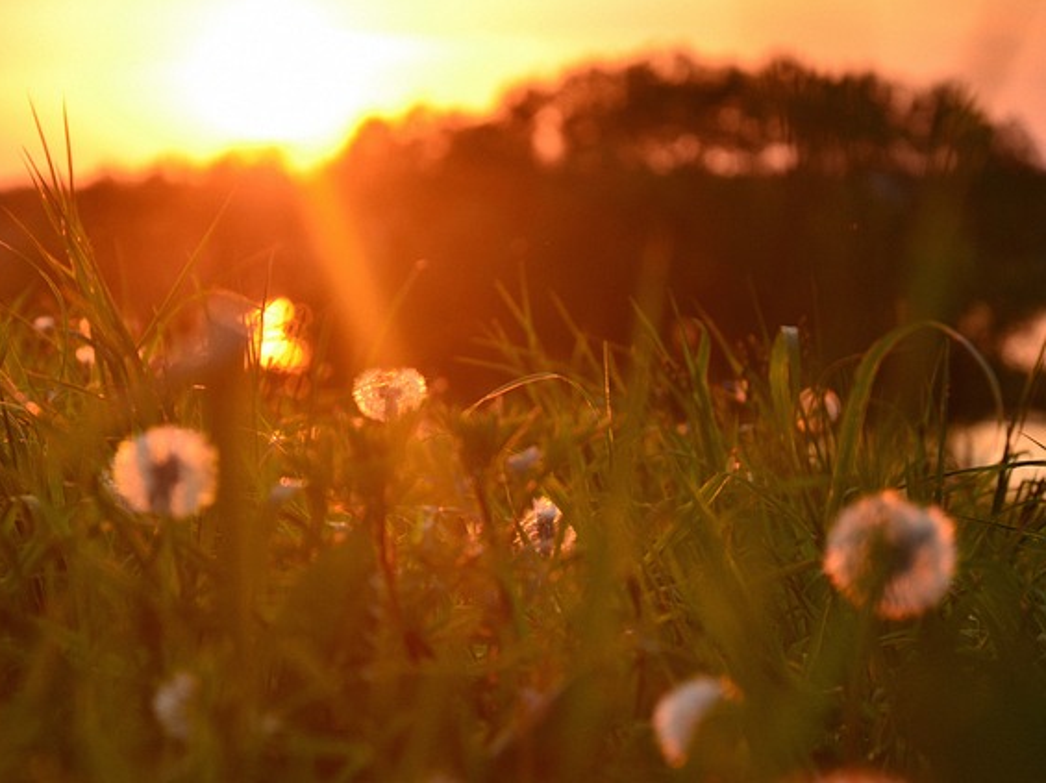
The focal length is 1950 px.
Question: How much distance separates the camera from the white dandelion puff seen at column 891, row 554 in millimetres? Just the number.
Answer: 672

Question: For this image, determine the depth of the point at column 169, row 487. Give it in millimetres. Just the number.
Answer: 702

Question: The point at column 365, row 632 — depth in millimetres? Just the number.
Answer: 711

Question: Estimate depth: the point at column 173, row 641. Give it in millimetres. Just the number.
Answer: 717

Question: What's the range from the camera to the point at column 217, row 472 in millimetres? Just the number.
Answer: 714

